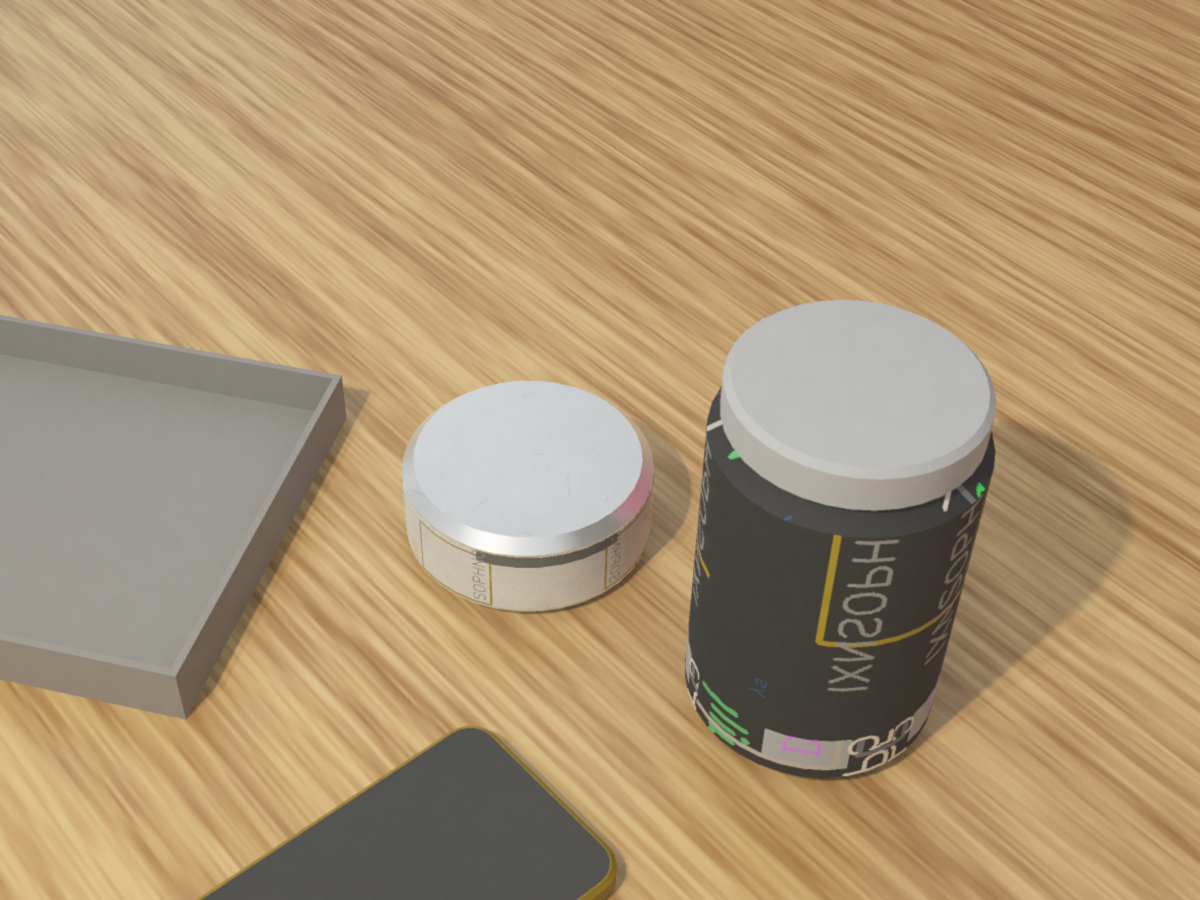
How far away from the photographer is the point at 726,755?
0.500 meters

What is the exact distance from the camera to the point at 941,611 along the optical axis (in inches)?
17.85

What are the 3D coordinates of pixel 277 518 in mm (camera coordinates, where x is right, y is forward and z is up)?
(-110, 555, -23)

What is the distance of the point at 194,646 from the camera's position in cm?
50.2

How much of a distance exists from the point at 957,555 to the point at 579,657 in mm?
142

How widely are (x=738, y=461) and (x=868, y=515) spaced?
1.49 inches

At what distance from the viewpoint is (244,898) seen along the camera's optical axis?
1.479 feet

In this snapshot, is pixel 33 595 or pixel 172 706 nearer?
pixel 172 706

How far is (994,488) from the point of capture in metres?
0.590

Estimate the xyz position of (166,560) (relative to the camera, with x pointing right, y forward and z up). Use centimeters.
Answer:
(-14.7, 55.0, -3.8)

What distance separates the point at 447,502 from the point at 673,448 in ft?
0.352

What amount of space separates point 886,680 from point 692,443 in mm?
165

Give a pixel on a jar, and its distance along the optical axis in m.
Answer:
(835, 533), 0.417 m

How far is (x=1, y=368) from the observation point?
24.45 inches

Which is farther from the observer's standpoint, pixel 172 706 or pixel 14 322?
pixel 14 322

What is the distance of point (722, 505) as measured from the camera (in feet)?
1.443

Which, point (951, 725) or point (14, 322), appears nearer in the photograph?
point (951, 725)

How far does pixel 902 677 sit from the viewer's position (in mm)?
463
